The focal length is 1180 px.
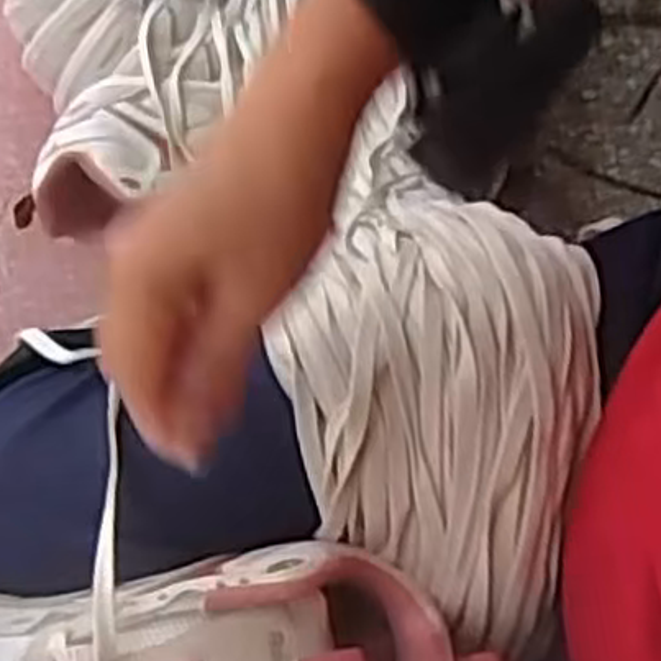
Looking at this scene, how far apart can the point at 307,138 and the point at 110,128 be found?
0.53 m

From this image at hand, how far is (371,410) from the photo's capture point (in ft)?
1.49

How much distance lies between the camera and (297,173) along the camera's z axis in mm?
356

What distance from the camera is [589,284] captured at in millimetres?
485

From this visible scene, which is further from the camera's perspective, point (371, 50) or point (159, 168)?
point (159, 168)

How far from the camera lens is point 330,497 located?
0.46 meters

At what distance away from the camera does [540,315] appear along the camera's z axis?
45.8 centimetres

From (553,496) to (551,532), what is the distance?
0.01 m

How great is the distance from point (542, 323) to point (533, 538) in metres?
0.08

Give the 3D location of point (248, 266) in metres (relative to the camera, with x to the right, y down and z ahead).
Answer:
(-0.025, -0.020, 0.360)

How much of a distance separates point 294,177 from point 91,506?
17.4cm

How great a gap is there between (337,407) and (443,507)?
0.06 m

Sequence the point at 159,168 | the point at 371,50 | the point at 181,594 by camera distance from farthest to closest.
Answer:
the point at 159,168 > the point at 181,594 > the point at 371,50

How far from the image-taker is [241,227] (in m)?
0.36

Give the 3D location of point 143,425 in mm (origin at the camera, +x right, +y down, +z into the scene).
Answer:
(-60, 31, 376)

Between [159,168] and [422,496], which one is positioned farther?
[159,168]

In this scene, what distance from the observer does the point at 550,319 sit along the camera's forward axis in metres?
0.46

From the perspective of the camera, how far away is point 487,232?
0.49 metres

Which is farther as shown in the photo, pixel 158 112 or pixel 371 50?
pixel 158 112

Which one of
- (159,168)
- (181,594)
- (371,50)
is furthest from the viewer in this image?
(159,168)

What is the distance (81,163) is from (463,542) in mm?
502

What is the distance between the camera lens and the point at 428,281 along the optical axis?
47.6 centimetres

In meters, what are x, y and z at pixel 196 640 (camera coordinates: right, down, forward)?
(-0.048, 0.112, 0.422)
